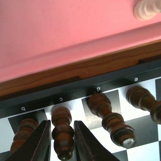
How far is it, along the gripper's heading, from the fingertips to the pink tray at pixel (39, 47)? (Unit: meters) 0.04 meters
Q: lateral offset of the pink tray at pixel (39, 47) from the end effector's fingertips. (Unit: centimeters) Left by 2 centimeters
